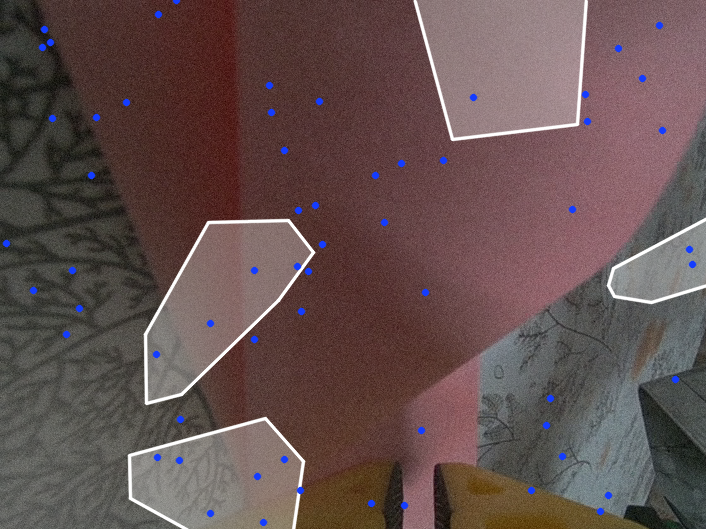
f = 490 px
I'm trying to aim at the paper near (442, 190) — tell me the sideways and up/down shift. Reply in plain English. 0.004 meters to the right and 0.054 meters up in the tool frame.
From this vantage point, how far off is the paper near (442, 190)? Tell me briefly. Depth: 0.078 meters.
